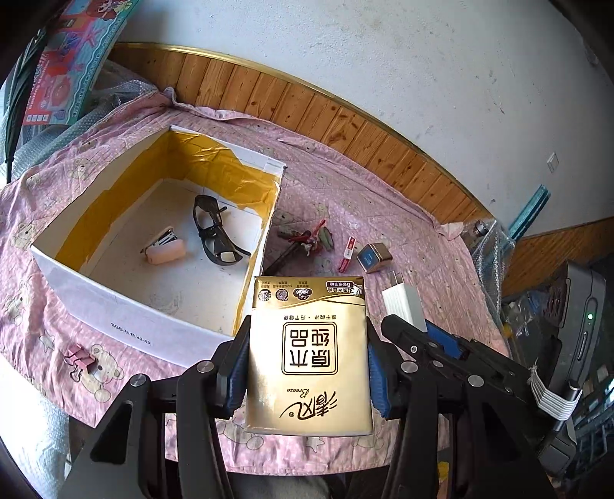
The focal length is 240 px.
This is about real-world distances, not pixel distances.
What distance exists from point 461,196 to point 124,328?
1119 millimetres

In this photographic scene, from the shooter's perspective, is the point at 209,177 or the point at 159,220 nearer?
the point at 159,220

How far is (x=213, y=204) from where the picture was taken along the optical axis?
37.2cm

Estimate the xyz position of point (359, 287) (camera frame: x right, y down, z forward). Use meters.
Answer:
(0.024, 0.013, 0.106)

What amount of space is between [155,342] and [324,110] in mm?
751

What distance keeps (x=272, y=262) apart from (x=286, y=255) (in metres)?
0.027

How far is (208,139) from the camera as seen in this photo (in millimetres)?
330

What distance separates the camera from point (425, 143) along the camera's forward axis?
698 mm

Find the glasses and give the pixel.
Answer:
(215,234)

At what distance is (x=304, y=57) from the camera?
1.703 ft

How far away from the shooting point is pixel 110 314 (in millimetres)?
150

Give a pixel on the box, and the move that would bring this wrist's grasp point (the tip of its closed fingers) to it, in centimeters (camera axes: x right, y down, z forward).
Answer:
(114, 318), offset (-17.4, 1.9, 2.6)

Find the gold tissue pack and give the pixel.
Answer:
(309, 357)

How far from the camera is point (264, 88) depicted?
1.939 ft

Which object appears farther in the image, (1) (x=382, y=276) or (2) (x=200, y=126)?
(2) (x=200, y=126)

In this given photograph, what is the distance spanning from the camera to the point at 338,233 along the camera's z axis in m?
0.525

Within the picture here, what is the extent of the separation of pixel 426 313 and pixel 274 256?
1.223 ft

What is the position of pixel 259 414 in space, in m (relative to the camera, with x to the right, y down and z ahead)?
(-0.019, 0.063, 0.080)

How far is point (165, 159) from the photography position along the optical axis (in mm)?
347

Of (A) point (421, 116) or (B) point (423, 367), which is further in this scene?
(A) point (421, 116)
